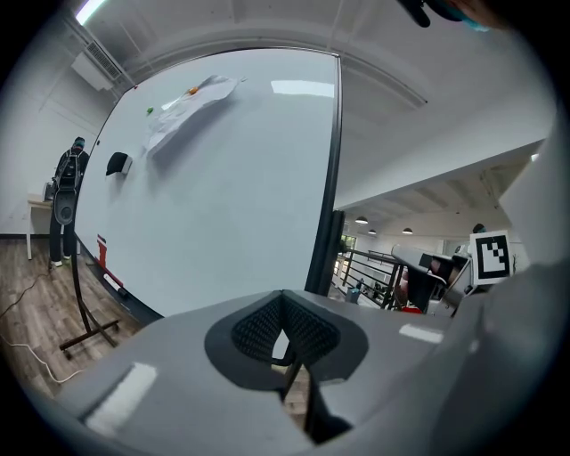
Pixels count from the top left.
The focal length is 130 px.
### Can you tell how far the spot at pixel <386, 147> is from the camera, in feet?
The spot at pixel <386, 147> sits about 7.1 feet away.

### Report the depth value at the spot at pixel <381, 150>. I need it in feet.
7.6 feet.

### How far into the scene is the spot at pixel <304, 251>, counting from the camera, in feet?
The camera is 0.8 feet from the spot at pixel <304, 251>.

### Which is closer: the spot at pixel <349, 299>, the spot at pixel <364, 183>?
The spot at pixel <349, 299> is the nearer one.

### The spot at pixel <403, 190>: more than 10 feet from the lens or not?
no

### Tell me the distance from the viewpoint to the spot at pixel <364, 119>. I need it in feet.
Roughly 7.3 feet.

